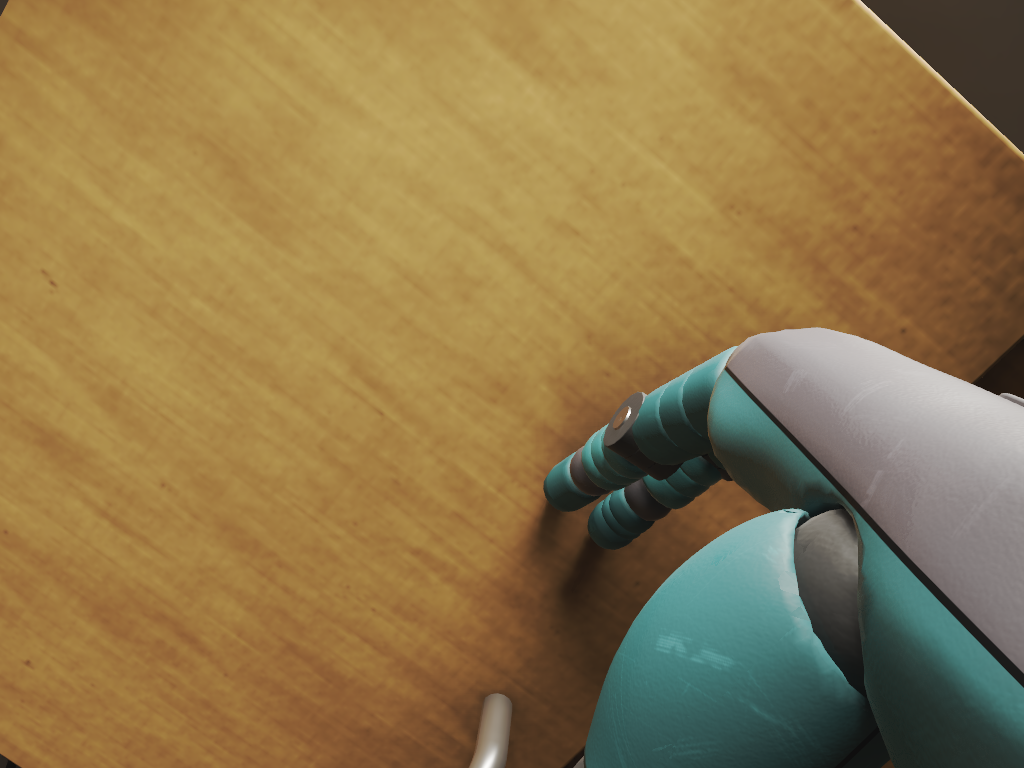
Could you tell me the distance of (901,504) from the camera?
69 millimetres

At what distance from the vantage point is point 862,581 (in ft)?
0.23

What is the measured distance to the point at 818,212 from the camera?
184mm

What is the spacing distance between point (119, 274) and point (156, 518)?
0.08 meters

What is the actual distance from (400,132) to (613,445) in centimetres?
10.0

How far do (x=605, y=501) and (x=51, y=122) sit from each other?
18.7cm

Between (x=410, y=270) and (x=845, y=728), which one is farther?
(x=410, y=270)

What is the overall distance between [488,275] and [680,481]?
0.249 ft

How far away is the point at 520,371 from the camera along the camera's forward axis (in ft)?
0.66

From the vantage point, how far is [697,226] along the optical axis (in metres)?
0.19

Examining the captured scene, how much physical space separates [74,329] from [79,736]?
14.9cm

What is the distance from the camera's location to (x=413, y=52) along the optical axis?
18.1 cm

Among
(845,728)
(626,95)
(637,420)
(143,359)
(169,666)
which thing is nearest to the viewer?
(845,728)

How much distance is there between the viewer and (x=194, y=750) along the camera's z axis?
9.69 inches

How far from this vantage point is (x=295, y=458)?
21.4cm

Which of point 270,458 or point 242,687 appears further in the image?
point 242,687

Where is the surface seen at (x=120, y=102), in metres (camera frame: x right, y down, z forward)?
(-0.106, -0.076, 0.190)

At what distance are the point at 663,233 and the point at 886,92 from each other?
0.208 ft

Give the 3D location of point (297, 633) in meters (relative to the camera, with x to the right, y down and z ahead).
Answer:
(-0.071, 0.082, 0.230)

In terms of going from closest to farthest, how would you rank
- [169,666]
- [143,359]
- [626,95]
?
[626,95] → [143,359] → [169,666]

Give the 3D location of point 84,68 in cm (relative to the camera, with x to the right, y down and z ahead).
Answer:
(-11.5, -8.5, 18.8)

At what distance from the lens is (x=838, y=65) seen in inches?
6.86

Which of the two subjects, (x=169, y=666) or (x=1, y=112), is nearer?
(x=1, y=112)
